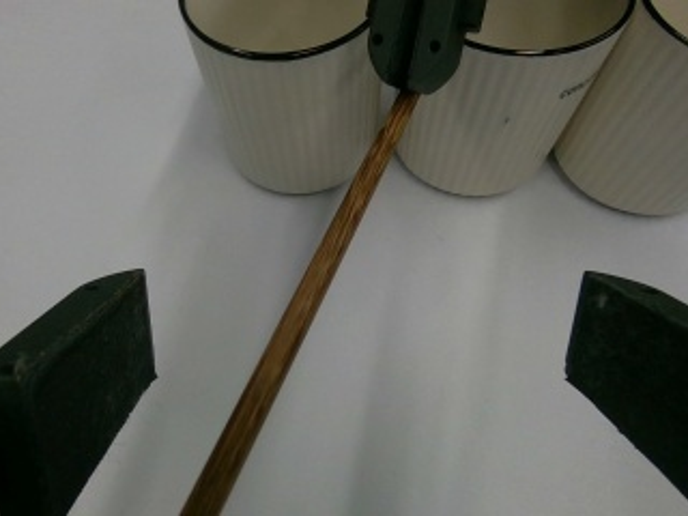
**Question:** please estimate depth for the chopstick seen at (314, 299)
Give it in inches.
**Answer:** Depth: 4.4 inches.

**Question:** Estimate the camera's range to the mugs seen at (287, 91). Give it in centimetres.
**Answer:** 18.7 centimetres from the camera.

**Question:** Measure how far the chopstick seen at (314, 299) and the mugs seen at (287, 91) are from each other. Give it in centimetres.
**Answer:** The distance is about 11.0 centimetres.

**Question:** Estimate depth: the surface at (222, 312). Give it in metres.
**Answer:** About 0.230 metres from the camera.

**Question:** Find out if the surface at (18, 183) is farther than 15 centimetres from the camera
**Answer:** yes

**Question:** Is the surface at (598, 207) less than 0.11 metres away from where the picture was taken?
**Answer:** no

